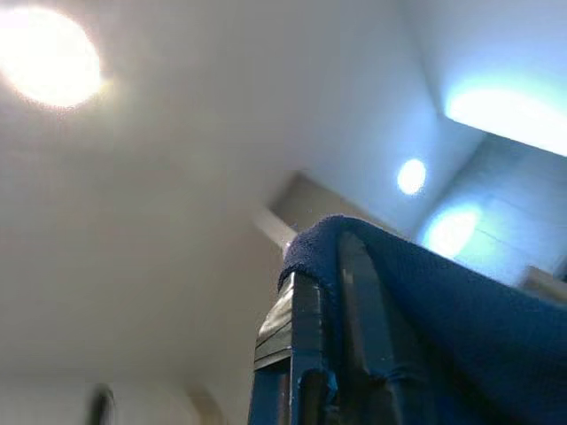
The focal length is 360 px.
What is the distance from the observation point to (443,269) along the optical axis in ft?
0.31

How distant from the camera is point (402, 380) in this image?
0.06 m

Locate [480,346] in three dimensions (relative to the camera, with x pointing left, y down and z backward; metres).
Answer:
(-0.045, 0.031, -0.082)

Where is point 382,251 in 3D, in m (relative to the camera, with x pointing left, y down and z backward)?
(-0.026, 0.011, -0.096)

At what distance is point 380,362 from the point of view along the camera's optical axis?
63 mm

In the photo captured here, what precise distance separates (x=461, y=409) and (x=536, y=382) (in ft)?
0.06

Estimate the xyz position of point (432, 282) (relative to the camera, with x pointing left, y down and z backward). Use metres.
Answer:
(-0.037, 0.018, -0.090)

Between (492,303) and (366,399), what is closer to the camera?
(366,399)

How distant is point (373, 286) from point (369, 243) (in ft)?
0.07

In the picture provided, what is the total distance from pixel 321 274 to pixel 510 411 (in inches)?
2.00

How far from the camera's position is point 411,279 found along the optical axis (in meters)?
0.09

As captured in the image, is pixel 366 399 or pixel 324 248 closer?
pixel 366 399

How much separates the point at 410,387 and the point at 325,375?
0.048 ft

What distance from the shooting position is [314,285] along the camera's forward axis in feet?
0.25

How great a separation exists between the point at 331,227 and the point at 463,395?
0.05 meters

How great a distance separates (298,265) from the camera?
0.08 meters

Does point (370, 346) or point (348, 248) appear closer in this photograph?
point (370, 346)

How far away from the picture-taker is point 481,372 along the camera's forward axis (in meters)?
0.08

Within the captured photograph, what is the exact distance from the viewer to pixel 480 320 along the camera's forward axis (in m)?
0.09

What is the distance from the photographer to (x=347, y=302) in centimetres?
7.5

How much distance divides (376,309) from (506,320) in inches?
1.45
